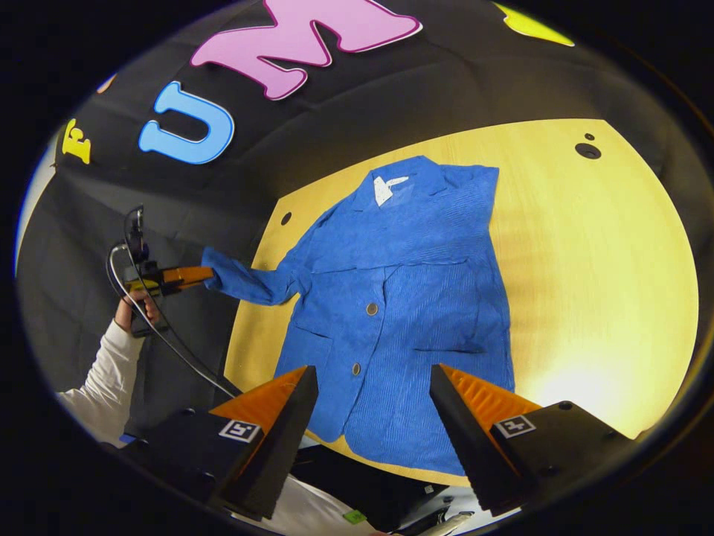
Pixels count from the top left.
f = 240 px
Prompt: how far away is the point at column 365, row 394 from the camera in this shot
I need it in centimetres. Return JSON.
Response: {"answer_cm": 32.2}

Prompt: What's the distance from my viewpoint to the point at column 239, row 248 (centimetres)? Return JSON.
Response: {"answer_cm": 105.1}

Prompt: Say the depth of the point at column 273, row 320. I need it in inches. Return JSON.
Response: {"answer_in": 23.1}

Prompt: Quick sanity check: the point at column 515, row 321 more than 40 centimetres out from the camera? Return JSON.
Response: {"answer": false}

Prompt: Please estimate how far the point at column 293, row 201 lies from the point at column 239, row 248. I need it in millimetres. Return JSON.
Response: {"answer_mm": 452}

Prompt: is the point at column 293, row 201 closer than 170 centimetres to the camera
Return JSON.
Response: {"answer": true}

